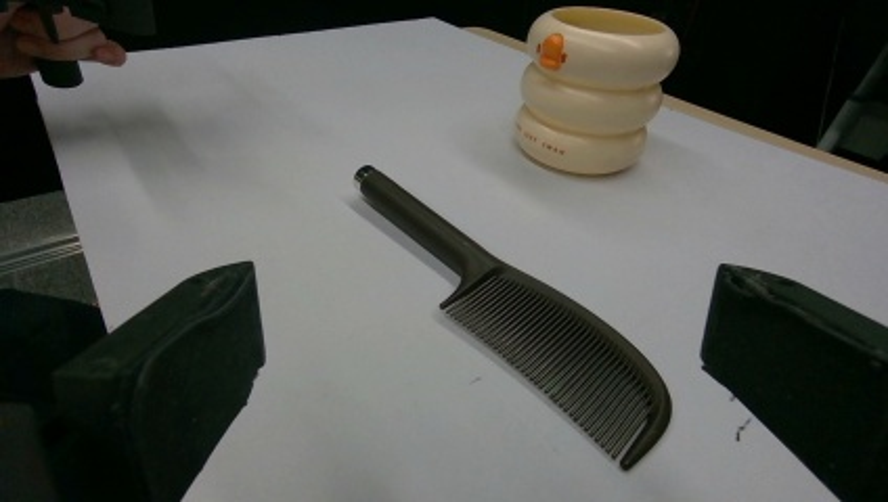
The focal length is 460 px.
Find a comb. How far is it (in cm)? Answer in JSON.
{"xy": [524, 314], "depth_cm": 21.7}
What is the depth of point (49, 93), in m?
0.40
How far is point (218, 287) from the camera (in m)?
0.07
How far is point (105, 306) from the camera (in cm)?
21.8
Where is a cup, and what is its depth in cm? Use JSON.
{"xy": [593, 88], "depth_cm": 29.8}
